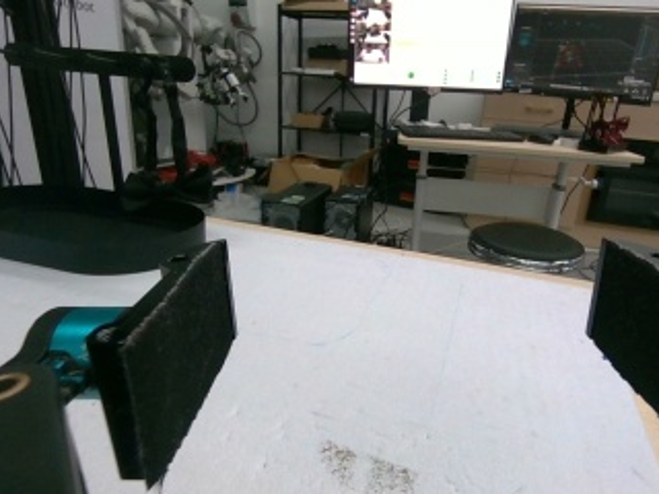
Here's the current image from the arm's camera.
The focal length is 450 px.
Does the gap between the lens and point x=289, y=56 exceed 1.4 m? yep
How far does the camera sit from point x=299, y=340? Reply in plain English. Point x=299, y=340 sits 0.33 m from the camera.
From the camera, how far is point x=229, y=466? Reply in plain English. The distance between the lens and point x=229, y=466 is 0.22 m.
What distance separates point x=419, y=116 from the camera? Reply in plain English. The range from the camera to point x=419, y=116 is 1.89 m.
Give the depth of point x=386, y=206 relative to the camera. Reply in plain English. In camera coordinates, point x=386, y=206 has a depth of 2.97 m.
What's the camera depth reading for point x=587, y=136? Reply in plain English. The range from the camera to point x=587, y=136 is 1.50 m.
